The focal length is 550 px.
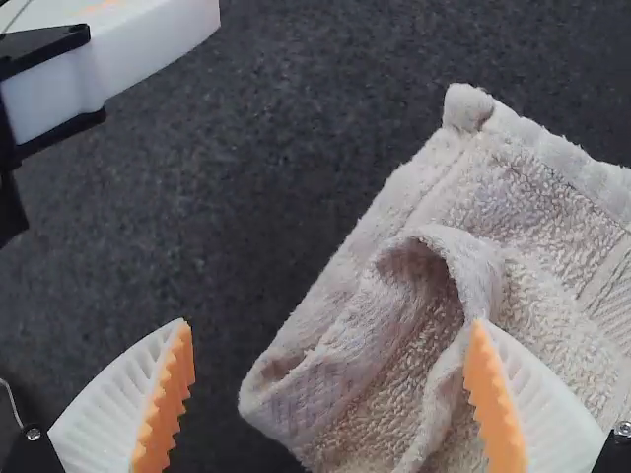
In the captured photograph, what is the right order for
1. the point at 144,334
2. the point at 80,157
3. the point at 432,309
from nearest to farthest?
the point at 432,309
the point at 144,334
the point at 80,157

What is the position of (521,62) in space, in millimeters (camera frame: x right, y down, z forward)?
(76, -72, 186)

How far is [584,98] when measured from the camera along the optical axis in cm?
17.2

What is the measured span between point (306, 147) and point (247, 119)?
34 millimetres

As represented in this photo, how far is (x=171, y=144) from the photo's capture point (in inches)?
9.59

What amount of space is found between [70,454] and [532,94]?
0.185 metres

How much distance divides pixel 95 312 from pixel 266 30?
15.7 cm

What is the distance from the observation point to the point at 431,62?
0.663 feet

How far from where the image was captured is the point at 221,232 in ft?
0.710

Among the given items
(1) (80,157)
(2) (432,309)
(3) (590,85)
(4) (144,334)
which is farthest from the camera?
(1) (80,157)

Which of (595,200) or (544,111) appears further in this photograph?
(544,111)

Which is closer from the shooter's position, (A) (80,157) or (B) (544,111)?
(B) (544,111)

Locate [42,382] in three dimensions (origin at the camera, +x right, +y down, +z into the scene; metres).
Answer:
(-0.143, 0.069, 0.234)

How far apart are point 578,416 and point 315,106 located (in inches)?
6.41

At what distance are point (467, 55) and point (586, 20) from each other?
0.187ft

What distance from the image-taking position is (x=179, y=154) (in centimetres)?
23.9

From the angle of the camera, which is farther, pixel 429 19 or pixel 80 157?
pixel 80 157

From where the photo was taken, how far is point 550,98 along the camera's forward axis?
178 millimetres

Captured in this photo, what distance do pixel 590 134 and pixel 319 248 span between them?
108 mm

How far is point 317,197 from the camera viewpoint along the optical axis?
0.668 ft

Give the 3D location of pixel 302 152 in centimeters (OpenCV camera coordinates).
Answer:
(-0.8, -3.8, 21.3)

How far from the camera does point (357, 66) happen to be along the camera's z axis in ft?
0.706

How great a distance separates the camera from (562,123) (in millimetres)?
173
